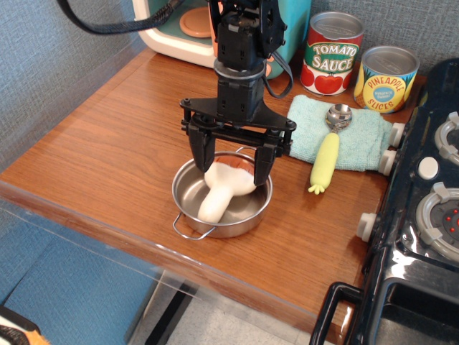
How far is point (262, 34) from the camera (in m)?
0.304
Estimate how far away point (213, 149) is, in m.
0.418
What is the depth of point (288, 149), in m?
0.367
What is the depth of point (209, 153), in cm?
40.9
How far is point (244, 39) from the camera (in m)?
0.310
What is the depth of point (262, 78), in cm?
36.4
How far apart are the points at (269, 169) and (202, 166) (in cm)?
6.5
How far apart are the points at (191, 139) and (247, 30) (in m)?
0.115
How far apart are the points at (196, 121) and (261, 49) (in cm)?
9.3
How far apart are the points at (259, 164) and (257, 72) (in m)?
0.083
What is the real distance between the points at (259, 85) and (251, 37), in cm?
5.7
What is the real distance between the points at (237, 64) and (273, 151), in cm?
7.9
